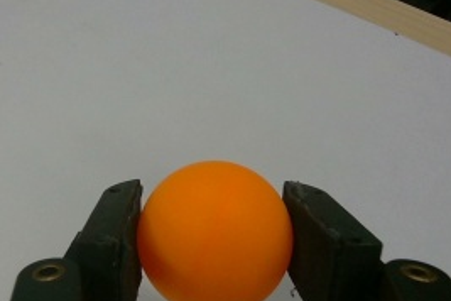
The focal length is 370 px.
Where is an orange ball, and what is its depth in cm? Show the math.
Pixel: (215, 225)
Endpoints: (160, 184), (269, 293)
Apparent span = sqrt((269 - 160)**2 + (293 - 184)**2) = 154 px
Real span ~ 3.7 cm
Distance from the camera = focal length * real span / apparent span = 370 * 3.7 / 154 = 8.9 cm
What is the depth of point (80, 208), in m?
0.174
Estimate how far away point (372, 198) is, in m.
0.187
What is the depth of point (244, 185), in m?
0.088
